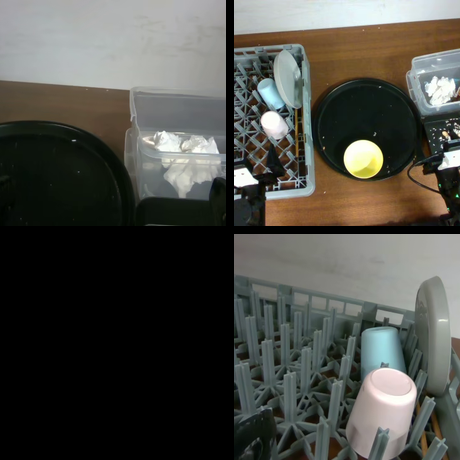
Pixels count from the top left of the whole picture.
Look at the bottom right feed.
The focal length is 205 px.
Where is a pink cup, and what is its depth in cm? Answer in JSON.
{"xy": [383, 409], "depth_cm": 20.3}
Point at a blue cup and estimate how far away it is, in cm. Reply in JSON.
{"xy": [381, 350], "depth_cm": 29.5}
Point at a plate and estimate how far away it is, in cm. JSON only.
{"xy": [433, 334], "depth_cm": 25.3}
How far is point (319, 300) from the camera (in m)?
0.460
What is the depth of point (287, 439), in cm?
24.4
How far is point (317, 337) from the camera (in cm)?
32.6
